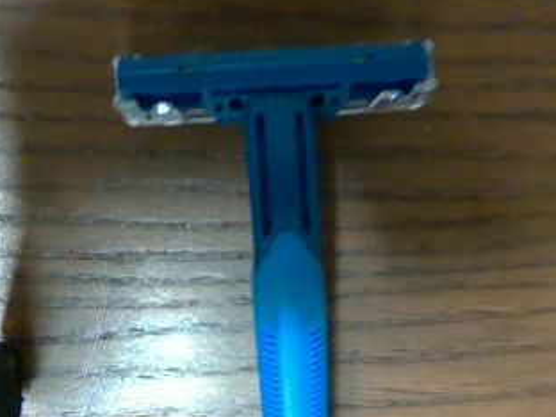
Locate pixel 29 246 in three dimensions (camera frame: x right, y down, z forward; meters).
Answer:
(-0.040, 0.006, 0.094)

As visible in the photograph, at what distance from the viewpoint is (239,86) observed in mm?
75

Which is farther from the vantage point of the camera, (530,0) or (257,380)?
(257,380)

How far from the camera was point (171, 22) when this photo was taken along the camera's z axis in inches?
3.21

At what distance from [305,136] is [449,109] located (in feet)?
0.084

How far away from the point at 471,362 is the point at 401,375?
1.3 cm

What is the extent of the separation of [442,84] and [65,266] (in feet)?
0.218

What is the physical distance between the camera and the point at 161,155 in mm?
89

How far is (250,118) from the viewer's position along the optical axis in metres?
0.076

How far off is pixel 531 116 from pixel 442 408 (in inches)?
2.26

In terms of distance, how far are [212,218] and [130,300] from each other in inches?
0.80

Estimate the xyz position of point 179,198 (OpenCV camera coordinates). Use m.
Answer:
(-0.015, -0.002, 0.092)

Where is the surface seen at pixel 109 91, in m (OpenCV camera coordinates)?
(-0.025, -0.017, 0.085)

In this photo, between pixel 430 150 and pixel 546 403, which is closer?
pixel 430 150

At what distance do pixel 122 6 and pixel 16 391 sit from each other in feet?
0.213

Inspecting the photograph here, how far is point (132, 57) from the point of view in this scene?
7.5 centimetres

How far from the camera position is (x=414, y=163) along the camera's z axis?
0.298 ft

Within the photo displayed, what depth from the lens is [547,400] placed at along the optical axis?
0.363 feet

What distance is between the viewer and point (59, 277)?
0.096 meters

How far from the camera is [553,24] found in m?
0.083

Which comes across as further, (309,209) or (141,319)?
(141,319)
